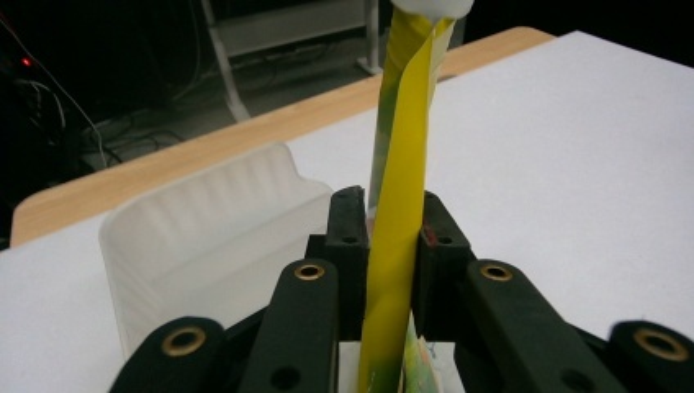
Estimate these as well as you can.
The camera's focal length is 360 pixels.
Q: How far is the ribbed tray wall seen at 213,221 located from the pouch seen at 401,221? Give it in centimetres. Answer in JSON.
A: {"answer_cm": 19.6}
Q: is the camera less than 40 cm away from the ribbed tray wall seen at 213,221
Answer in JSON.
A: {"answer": true}
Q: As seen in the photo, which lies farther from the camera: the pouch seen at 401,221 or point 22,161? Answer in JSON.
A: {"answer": "point 22,161"}
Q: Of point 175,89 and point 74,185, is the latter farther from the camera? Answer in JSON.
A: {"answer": false}
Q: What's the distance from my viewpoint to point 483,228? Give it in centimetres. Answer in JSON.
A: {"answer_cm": 30.0}
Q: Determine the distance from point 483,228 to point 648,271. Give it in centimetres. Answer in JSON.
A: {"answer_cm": 12.0}
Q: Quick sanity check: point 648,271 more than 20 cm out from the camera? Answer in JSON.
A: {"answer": true}
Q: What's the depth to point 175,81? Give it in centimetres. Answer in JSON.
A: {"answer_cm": 160.2}
